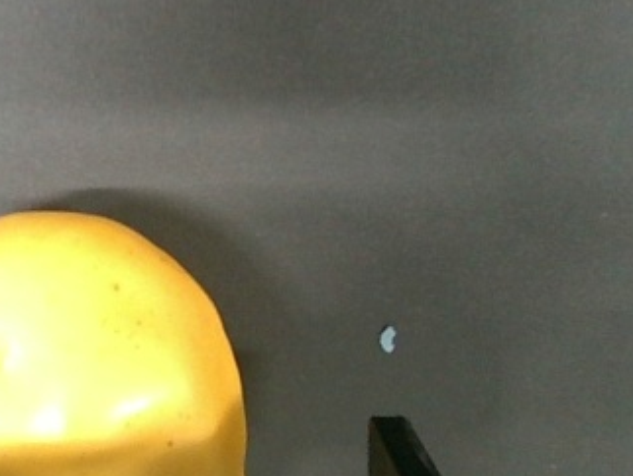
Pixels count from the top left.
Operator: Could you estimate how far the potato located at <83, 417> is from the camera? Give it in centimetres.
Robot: 12.8 cm
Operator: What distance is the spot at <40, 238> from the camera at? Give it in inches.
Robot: 5.2 in
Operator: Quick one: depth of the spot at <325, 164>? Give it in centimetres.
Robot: 16.5 cm
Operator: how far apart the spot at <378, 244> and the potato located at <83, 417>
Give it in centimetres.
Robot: 7.6 cm
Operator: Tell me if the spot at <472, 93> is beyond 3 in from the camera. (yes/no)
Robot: yes
